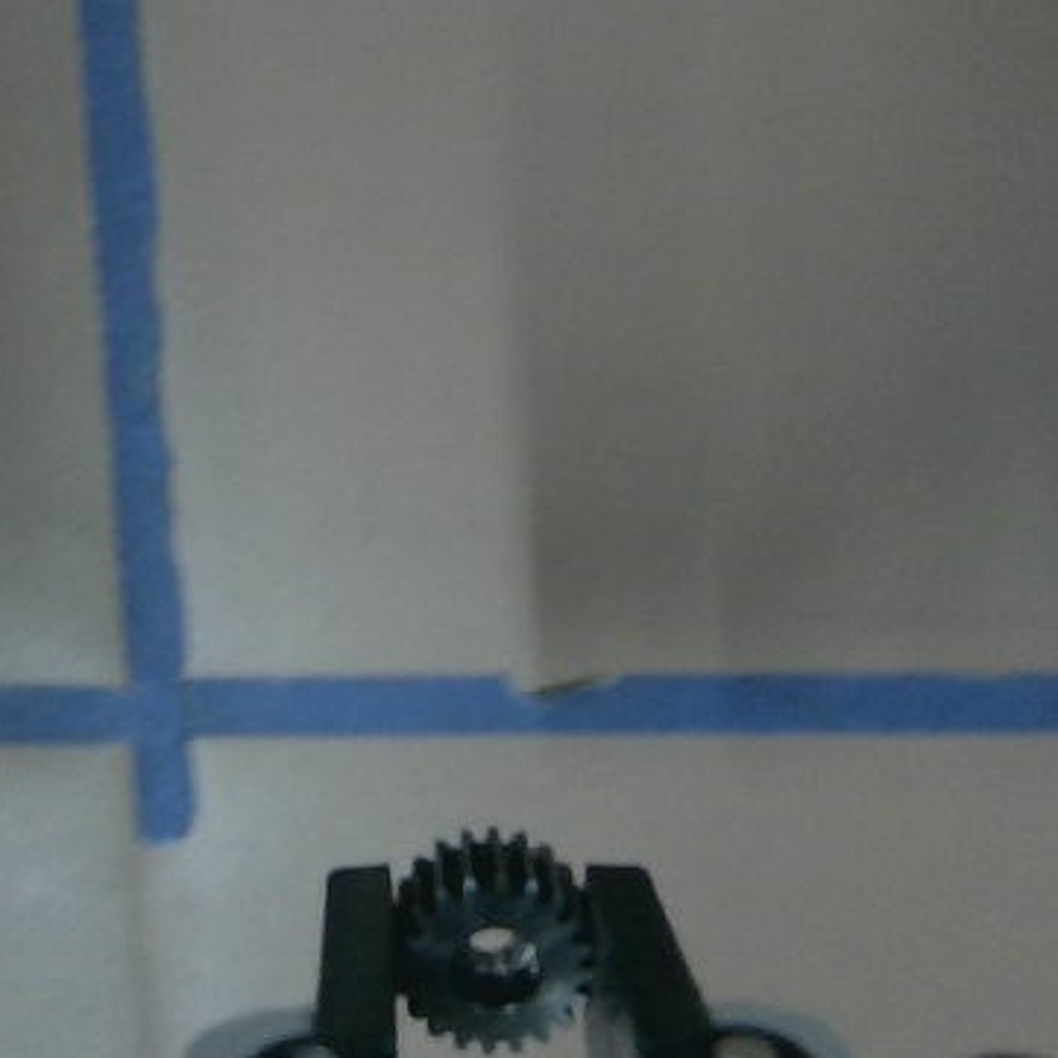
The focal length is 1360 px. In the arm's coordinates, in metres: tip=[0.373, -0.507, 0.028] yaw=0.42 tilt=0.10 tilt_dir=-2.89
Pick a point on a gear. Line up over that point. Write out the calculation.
Gear: at (493, 968)
Going straight down, the gripper lands at: (487, 953)
Error right in the picture ≈ 0.001 m
Error up in the picture ≈ 0.005 m
Picture right, in the arm's axes = (cos(yaw), sin(yaw)) = (cos(0.42), sin(0.42)) = (0.913, 0.408)
Picture up, in the arm's axes = (-sin(yaw), cos(yaw)) = (-0.408, 0.913)
Move = error right * picture right + error up * picture up = 0.001 * (0.913, 0.408) + 0.005 * (-0.408, 0.913) = (-0.001, 0.005) m
New position = tip + move = (0.373, -0.507) + (-0.001, 0.005) = (0.372, -0.502) m
Distance to move = sqrt((-0.001)^2 + 0.005^2) = 0.005 m
Lined up already (within 0.02 m)? 0.005 < 0.02, so yes
